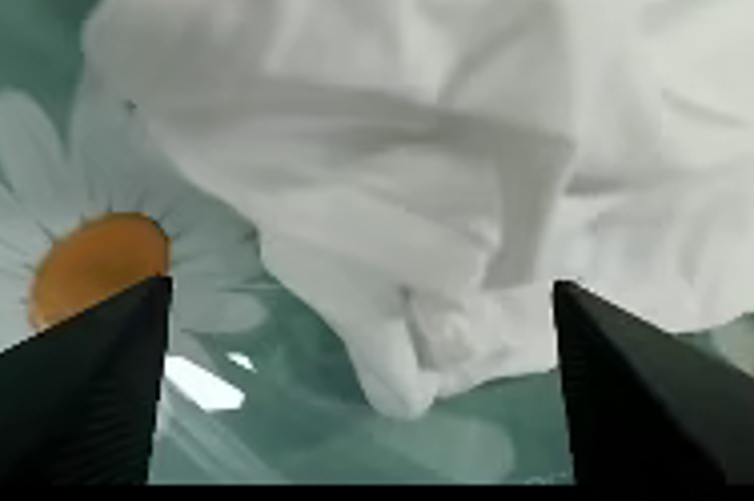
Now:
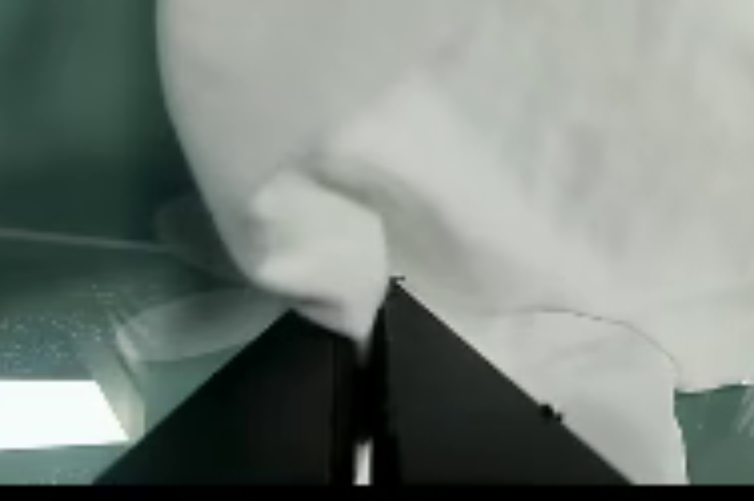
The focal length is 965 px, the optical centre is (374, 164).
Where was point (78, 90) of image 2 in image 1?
out of view
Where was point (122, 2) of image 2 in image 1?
out of view
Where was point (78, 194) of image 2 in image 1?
out of view
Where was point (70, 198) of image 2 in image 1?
out of view
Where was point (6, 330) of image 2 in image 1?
out of view
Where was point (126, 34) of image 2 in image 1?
out of view
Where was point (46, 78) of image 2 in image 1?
out of view
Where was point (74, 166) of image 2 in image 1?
out of view
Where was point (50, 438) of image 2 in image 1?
out of view
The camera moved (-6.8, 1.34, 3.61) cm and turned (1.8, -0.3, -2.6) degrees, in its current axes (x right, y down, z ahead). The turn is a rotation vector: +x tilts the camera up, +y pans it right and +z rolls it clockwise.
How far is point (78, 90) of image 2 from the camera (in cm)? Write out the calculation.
Same point in image 1: out of view, so can't triangulate
Estimated depth ≈ 13.8 cm
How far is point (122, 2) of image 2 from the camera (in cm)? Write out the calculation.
Same point in image 1: out of view, so can't triangulate
Estimated depth ≈ 13.8 cm
